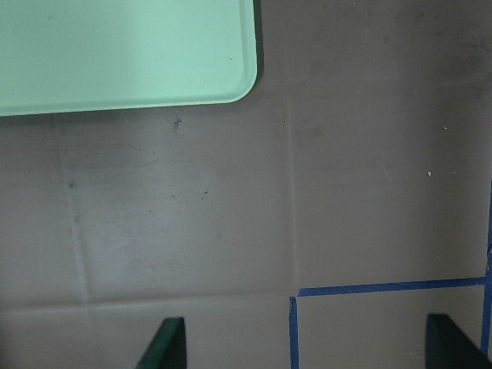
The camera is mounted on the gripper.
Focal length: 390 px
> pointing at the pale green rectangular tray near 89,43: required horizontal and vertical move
20 centimetres to the left and 18 centimetres up
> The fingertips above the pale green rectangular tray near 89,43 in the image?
no
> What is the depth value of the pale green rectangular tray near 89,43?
41 centimetres
